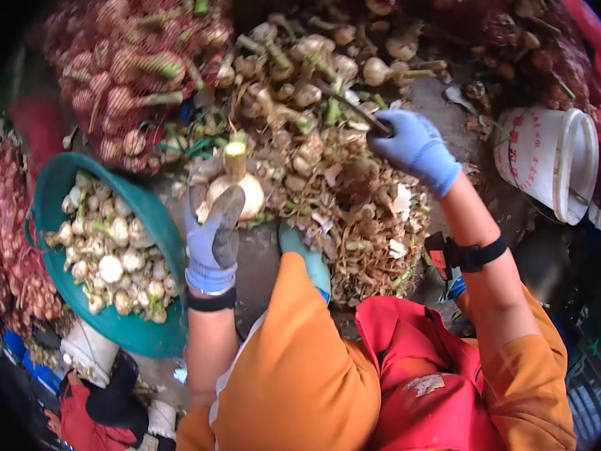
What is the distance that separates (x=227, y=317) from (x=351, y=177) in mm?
289

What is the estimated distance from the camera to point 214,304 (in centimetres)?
26.1

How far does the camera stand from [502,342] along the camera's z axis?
0.537 feet

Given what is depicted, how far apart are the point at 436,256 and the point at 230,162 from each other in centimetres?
28.4

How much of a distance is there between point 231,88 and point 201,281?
334 mm

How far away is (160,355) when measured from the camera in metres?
0.46

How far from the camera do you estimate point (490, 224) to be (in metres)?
0.21

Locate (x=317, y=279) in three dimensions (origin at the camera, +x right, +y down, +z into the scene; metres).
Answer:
(0.033, 0.106, 0.442)

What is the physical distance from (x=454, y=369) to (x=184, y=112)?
61.8 cm

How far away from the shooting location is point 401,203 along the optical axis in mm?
399

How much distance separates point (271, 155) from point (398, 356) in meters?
0.40

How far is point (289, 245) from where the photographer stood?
1.546 ft

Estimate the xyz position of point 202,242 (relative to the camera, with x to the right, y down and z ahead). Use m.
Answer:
(-0.101, 0.017, 0.221)

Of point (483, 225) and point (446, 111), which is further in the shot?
point (446, 111)

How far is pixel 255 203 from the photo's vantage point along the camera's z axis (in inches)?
9.35

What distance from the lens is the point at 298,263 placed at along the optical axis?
351 millimetres

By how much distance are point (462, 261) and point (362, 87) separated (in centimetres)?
34.7

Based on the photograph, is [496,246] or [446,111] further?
[446,111]

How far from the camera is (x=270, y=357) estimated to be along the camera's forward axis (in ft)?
0.57

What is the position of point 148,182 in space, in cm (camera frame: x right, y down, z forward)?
(-35.3, -10.0, 44.3)
